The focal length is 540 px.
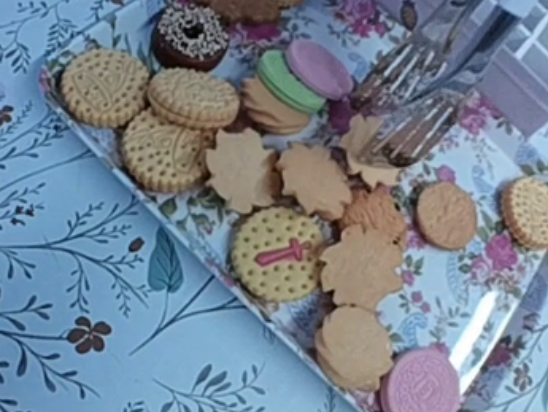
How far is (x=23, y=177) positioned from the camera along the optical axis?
0.820ft

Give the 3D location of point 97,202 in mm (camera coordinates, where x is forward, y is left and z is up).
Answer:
(256, 86, 1)

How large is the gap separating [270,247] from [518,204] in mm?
164

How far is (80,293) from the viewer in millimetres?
237

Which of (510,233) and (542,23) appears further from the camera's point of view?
(542,23)

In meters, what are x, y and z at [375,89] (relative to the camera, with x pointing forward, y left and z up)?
(0.266, -0.052, 0.057)

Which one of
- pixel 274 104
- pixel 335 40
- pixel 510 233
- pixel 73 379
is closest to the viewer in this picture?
pixel 73 379

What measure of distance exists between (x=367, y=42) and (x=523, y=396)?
242 mm

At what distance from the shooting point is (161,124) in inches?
10.50

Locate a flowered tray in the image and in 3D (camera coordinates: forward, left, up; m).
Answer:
(493, 303), at (0.295, -0.128, -0.056)

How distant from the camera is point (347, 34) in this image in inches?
13.62

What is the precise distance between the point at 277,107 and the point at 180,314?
0.379ft

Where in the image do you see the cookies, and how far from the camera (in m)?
(297, 226), 0.269 m

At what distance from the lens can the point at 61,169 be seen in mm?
257

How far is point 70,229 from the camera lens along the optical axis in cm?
24.7

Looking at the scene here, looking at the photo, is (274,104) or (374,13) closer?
(274,104)

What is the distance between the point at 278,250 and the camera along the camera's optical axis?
0.262 meters

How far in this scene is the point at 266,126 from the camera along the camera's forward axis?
27.2cm

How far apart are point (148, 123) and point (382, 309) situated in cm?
15.2
